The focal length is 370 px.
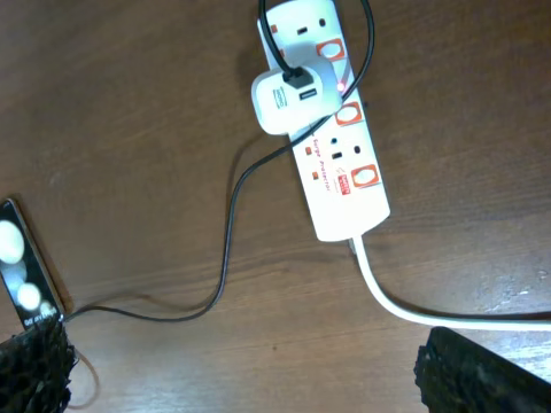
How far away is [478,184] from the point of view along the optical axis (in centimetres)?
32.3

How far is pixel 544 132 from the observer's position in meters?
0.308

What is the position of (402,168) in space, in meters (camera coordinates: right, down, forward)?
(0.111, -0.034, 0.335)

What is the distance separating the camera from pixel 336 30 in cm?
31.2

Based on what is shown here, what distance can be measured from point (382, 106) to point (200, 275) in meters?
0.246

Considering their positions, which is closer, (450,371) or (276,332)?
(450,371)

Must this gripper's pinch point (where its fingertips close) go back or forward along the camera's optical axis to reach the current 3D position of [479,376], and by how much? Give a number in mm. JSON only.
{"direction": "back", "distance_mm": 19}

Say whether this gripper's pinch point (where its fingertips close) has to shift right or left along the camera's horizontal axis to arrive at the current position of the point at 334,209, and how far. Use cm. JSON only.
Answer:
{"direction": "right", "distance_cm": 5.8}

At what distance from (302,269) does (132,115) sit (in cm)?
24.1

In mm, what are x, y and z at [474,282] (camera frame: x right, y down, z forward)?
(171, 66, 334)

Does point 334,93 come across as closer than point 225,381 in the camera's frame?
Yes

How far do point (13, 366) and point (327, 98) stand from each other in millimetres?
261

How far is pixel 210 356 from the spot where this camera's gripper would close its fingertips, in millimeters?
342

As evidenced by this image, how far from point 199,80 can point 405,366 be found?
1.114 ft

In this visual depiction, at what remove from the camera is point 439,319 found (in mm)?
341

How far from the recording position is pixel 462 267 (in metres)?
0.334

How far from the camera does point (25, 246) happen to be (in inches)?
17.22

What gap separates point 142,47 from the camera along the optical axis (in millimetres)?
378

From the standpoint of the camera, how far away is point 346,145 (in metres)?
0.319

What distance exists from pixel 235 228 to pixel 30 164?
27.3cm

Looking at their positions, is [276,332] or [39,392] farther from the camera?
[276,332]

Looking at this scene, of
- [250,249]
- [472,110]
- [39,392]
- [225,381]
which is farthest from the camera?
[225,381]

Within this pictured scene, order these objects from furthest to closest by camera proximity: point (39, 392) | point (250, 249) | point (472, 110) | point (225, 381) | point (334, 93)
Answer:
point (225, 381) > point (250, 249) > point (472, 110) > point (334, 93) > point (39, 392)

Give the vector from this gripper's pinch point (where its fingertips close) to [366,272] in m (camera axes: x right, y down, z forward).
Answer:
(0.087, 0.024, 0.240)

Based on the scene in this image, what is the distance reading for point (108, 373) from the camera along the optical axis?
1.449 feet

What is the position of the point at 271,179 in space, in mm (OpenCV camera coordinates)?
(-5, -26, 364)

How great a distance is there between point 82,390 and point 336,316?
1.125ft
